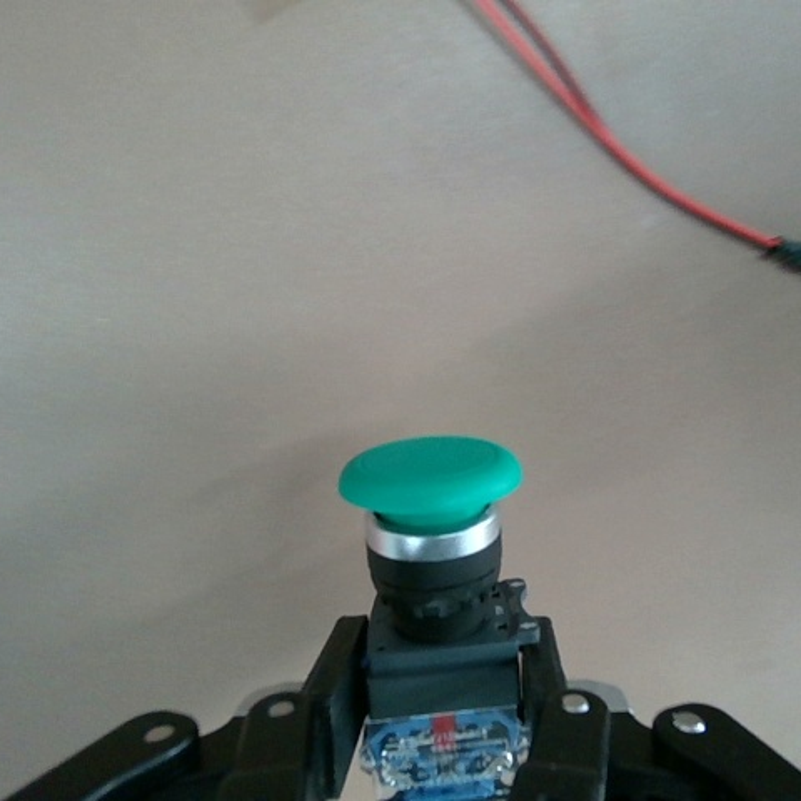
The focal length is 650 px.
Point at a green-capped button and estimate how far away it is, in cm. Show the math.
Location: (431, 484)
Edge pixels: (339, 484), (518, 484)
Span in the image = 518 - 339 = 179 px
Physical span ≈ 3.8 cm
Distance = focal length · physical span / span in the image = 650 · 3.8 / 179 = 13.8 cm
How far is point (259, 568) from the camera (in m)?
0.24
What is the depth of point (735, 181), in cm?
24.5
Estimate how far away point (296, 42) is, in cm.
19.6
